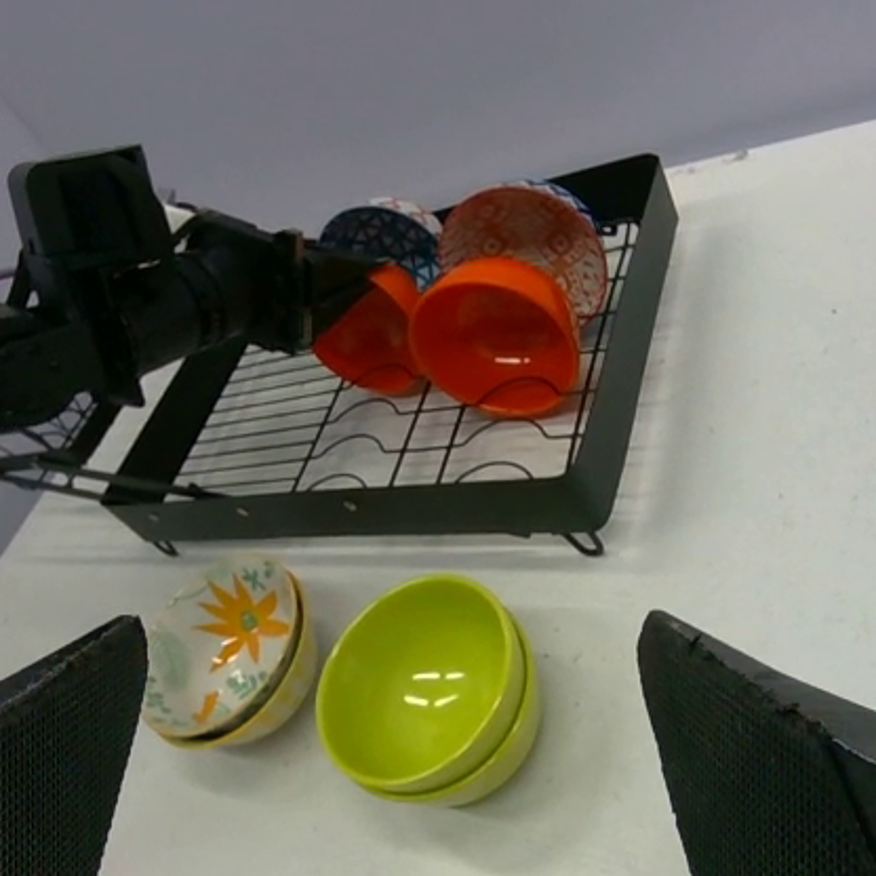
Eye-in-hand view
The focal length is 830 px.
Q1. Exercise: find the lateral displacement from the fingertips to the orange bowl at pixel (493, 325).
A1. 5.9 centimeters to the right

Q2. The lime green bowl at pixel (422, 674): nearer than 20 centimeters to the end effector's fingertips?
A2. no

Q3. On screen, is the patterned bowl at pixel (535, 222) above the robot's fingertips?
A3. yes

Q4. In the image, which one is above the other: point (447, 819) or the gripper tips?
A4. the gripper tips

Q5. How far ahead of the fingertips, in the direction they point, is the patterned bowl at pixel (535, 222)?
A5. 40.1 centimeters

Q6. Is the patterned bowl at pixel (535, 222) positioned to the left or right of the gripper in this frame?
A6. right

